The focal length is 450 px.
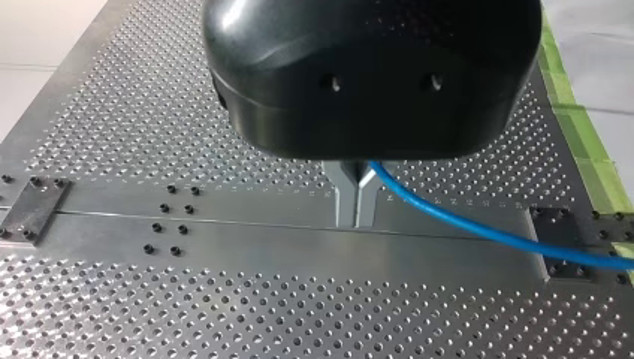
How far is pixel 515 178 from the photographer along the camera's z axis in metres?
0.60

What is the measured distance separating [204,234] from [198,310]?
9.6cm

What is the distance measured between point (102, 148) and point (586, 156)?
0.67 m

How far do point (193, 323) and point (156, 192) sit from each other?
19.1 cm

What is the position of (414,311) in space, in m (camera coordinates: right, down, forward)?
(0.098, 0.124, 0.479)

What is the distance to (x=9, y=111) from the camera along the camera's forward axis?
696 millimetres

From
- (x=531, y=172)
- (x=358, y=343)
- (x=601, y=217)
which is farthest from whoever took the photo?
(x=531, y=172)

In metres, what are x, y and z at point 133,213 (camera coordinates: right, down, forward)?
(-0.228, 0.023, 0.551)

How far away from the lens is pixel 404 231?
0.54 meters

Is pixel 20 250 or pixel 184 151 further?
pixel 184 151

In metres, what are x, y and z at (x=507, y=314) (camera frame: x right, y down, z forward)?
(0.193, 0.126, 0.475)

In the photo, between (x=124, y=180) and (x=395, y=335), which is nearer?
(x=395, y=335)

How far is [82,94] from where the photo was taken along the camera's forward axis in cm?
69.6

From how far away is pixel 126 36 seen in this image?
803mm

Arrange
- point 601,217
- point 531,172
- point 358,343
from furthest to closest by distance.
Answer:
point 531,172 → point 601,217 → point 358,343

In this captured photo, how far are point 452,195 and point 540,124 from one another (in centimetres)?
20.8

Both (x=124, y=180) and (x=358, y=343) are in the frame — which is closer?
(x=358, y=343)

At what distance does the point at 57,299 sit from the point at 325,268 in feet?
0.93

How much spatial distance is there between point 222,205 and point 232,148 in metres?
0.10

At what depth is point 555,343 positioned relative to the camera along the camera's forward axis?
456 millimetres

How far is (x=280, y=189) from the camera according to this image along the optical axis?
1.903 ft

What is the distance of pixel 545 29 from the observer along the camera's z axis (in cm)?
84.6

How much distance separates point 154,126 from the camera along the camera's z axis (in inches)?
25.73
